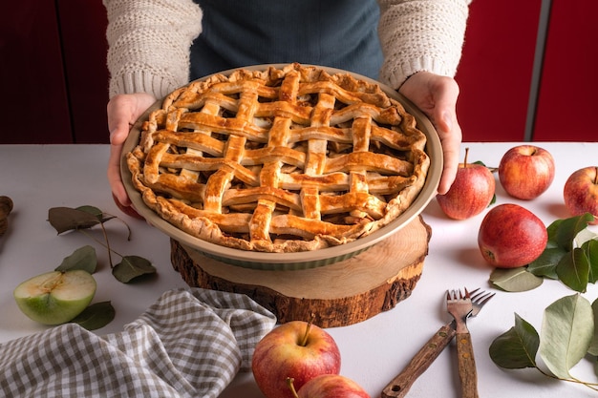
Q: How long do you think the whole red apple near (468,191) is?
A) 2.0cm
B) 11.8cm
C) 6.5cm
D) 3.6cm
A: C
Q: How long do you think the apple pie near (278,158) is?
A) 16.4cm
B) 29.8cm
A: B
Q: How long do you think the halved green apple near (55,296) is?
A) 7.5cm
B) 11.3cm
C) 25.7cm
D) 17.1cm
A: A
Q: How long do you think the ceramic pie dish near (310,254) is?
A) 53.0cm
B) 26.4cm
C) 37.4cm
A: B
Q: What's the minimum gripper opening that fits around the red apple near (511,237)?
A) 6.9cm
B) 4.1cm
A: A
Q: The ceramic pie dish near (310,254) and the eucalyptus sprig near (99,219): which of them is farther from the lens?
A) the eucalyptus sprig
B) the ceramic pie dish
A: A
